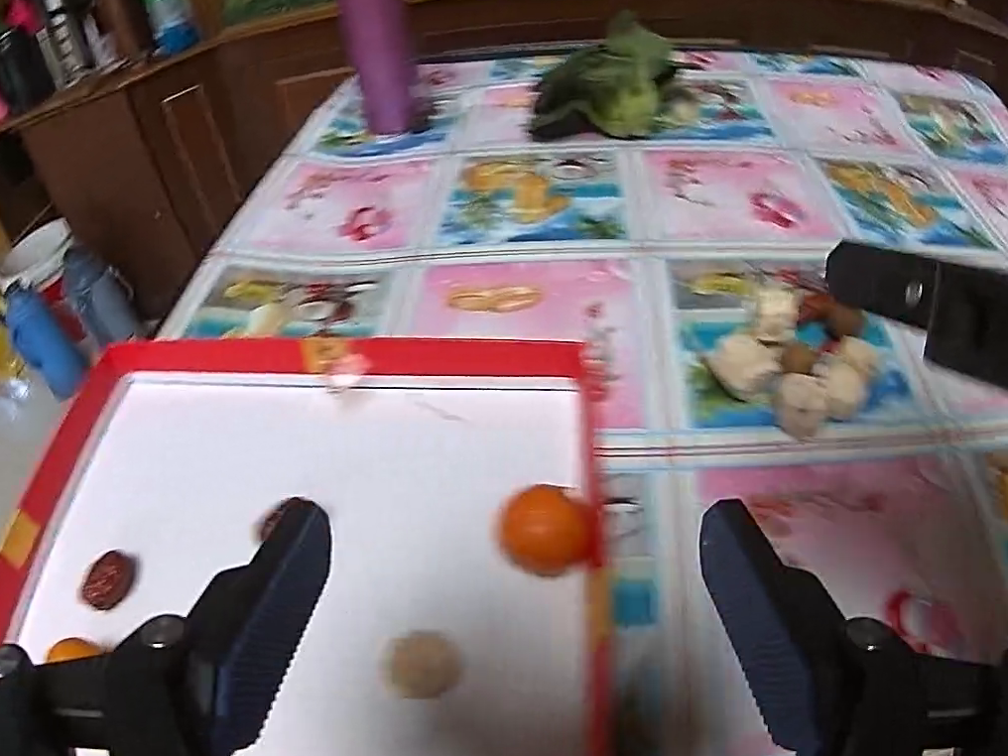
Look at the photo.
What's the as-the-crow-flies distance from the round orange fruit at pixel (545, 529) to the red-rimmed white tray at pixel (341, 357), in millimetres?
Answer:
130
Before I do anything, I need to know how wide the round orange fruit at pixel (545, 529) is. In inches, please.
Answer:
1.4
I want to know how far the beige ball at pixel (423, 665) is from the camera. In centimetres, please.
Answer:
18.3
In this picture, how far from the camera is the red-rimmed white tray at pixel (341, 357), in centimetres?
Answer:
27.8
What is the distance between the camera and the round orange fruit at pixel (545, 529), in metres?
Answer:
0.207
